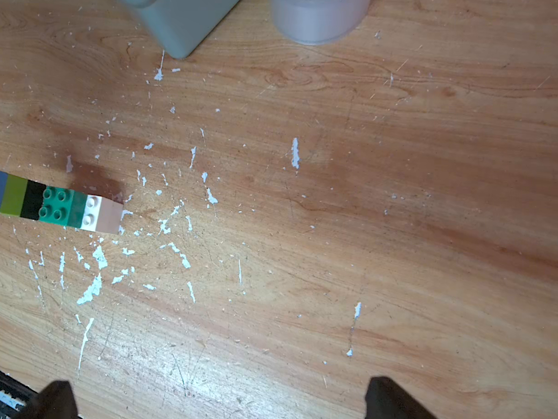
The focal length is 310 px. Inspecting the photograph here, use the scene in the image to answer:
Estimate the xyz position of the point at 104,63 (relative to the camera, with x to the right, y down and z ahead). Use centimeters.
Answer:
(-20.8, -16.1, 33.6)

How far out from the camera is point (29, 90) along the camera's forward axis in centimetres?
33.9

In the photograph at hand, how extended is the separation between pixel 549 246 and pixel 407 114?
14.0 cm

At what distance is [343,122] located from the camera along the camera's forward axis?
30.5 centimetres

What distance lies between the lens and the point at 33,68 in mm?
344

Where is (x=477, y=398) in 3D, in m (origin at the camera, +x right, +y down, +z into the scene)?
(0.144, 0.133, 0.262)

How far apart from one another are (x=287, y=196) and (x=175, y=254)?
12.2cm

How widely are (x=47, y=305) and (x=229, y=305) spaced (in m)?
0.206

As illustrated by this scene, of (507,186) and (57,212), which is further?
(507,186)

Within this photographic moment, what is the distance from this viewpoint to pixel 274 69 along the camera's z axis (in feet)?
1.045

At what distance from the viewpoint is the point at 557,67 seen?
0.985ft

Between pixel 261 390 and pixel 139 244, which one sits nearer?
pixel 261 390

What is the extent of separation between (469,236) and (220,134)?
0.760 feet

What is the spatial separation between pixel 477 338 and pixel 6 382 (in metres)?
0.460

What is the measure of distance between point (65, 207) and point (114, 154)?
0.288 ft

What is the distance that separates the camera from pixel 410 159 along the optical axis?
11.60 inches

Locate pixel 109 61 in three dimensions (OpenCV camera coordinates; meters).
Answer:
(-0.201, -0.163, 0.336)

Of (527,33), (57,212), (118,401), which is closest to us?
(57,212)

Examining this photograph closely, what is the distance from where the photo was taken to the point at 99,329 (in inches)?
11.20

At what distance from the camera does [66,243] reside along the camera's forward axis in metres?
0.302

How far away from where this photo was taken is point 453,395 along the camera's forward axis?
26.3cm

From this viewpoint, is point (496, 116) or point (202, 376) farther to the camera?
point (496, 116)

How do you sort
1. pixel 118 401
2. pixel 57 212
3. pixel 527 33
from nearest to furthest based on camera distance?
pixel 57 212
pixel 118 401
pixel 527 33
